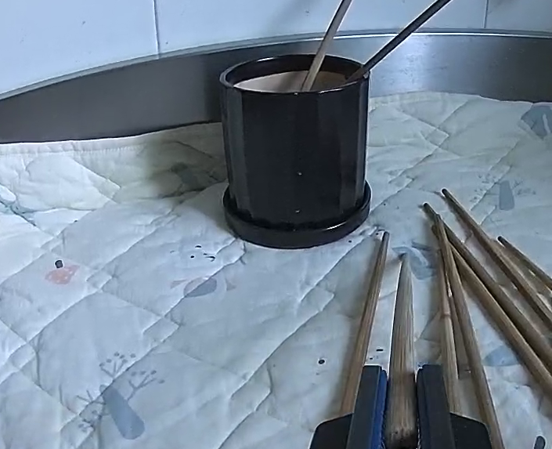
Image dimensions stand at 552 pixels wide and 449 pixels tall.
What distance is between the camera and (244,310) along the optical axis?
0.288m

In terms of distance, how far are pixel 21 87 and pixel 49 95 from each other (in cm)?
4.3

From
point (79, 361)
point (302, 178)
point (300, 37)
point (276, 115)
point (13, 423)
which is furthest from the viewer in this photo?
point (300, 37)

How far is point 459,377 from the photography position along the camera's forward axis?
0.227m

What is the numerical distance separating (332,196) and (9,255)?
0.272 metres

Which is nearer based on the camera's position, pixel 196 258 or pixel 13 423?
pixel 13 423

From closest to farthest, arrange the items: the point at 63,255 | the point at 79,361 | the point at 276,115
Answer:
the point at 79,361 < the point at 276,115 < the point at 63,255

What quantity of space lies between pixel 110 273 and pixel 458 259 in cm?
24.3

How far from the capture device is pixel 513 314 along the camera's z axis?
9.98 inches

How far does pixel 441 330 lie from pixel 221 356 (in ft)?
0.407

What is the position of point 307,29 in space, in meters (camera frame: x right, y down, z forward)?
(0.021, -0.180, 0.423)

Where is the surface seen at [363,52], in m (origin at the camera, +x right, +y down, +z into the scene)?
(0.074, -0.159, 0.420)

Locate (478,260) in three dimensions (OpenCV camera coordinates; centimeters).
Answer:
(13.7, 2.4, 30.7)

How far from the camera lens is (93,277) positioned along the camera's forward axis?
330mm

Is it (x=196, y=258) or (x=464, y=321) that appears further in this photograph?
(x=196, y=258)

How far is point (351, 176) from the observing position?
13.08 inches

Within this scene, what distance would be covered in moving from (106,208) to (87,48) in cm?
14.0

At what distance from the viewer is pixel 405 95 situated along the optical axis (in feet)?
1.455

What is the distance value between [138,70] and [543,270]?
352 millimetres

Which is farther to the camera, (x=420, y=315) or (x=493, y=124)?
(x=493, y=124)

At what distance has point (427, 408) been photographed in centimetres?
9.6

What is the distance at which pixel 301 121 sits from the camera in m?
0.296

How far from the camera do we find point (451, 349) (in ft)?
0.784
